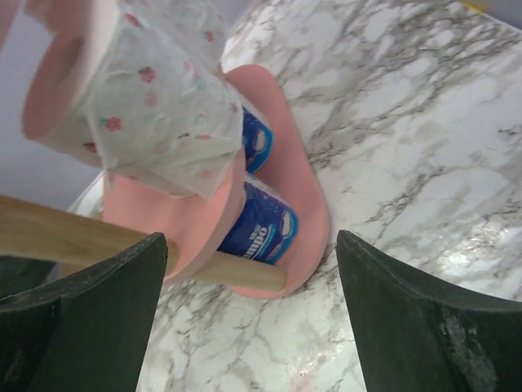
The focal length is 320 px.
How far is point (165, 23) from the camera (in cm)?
24.6
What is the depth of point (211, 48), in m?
0.29
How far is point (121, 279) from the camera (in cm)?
10.3
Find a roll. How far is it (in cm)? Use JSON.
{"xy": [118, 95], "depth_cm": 17.9}
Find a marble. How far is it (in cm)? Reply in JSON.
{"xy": [403, 89], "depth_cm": 40.1}
